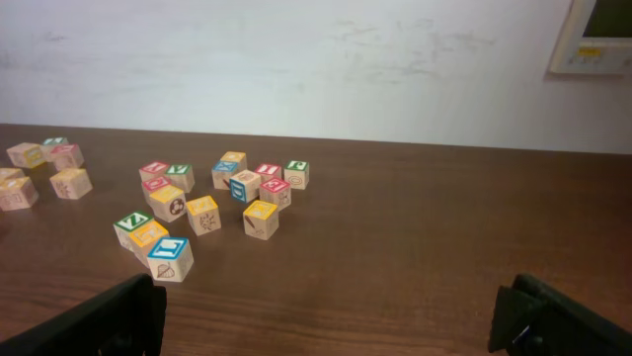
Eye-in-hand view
<question>how far is the hand from the blue-faced cube at x=170, y=257 at the finger tips
In inches, please. A rough figure will do.</question>
<answer>10 inches.</answer>
